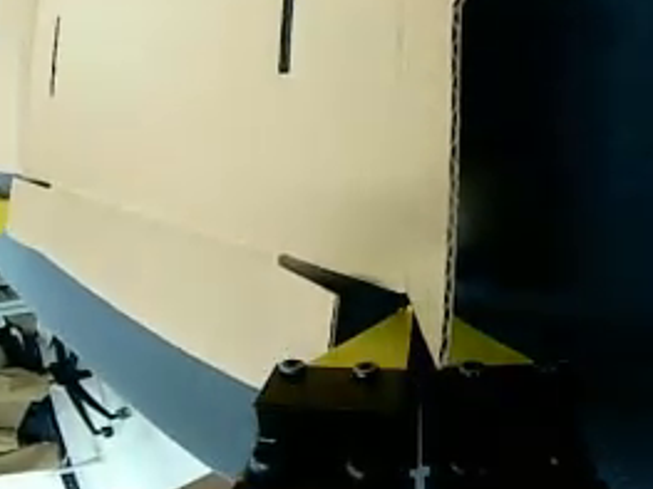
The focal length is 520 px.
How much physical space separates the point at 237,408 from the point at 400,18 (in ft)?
0.440

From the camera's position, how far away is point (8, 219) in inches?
11.56

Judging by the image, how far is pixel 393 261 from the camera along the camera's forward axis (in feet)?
0.371

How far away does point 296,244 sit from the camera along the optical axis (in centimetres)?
13.1

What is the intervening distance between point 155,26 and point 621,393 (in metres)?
0.182

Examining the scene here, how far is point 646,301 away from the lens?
0.080 metres

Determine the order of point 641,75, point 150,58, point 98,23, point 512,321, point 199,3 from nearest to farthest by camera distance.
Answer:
point 641,75 < point 512,321 < point 199,3 < point 150,58 < point 98,23

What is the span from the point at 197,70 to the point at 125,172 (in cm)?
6.3

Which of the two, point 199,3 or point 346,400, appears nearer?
point 346,400

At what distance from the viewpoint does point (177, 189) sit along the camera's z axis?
17.0 centimetres

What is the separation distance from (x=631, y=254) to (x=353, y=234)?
0.200 ft

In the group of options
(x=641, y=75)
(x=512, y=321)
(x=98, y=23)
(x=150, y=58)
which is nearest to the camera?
(x=641, y=75)

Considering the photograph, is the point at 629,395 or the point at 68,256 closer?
the point at 629,395

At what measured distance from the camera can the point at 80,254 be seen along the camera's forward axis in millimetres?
225

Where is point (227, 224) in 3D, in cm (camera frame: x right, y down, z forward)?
(-2.9, -0.5, 15.1)

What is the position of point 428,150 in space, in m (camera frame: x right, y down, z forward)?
(0.020, -0.018, 0.099)

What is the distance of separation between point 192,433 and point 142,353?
0.040m

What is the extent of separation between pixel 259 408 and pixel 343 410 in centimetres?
1.3

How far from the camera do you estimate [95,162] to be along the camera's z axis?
0.714 feet

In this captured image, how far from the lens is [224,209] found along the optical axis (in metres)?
0.152

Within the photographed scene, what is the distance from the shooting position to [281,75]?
0.130 meters

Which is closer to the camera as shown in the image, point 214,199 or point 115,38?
point 214,199

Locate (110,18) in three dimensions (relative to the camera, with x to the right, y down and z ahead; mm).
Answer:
(-97, -90, 198)
